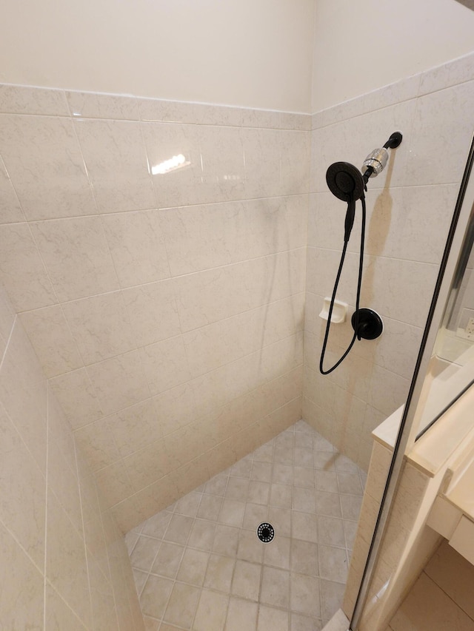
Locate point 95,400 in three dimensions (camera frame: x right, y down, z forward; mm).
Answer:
(-575, 347, 1085)

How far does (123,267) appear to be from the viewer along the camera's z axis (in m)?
0.99

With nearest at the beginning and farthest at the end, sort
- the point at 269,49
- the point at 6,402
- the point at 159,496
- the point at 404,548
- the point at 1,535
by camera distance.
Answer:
the point at 1,535 < the point at 6,402 < the point at 404,548 < the point at 269,49 < the point at 159,496

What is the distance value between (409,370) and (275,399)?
0.81 m

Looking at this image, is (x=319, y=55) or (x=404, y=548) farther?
(x=319, y=55)

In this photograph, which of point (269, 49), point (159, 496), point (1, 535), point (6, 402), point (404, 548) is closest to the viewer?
point (1, 535)

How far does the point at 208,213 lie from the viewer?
109cm

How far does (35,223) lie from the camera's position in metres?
0.82

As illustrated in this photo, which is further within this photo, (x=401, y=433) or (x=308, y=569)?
(x=308, y=569)

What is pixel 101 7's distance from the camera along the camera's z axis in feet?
2.44

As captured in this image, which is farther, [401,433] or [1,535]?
[401,433]

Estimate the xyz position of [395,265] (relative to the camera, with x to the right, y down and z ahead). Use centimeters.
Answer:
(64, -20, 108)

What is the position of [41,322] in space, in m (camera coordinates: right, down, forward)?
(-0.66, 0.02, 0.91)

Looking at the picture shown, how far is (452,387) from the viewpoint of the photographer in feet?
2.31

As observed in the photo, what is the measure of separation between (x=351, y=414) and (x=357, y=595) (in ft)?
2.52

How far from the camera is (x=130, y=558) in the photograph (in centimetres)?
130

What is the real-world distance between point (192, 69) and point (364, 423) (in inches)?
69.8

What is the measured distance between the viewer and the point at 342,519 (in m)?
1.38

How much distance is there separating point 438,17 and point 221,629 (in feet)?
7.39

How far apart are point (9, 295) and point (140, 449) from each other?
873mm

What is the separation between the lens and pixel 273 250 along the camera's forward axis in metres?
1.32

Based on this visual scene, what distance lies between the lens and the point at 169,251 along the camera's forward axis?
1060 millimetres

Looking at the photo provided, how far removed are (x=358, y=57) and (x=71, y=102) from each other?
1.01 m
